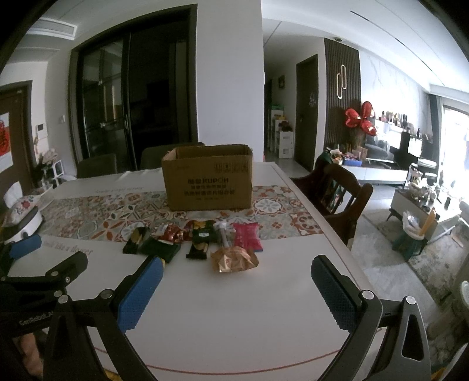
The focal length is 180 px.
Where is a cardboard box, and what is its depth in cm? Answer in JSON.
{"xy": [204, 178], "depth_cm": 44.3}
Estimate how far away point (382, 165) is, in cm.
229.7
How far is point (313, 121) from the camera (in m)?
2.657
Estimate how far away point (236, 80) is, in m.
1.312
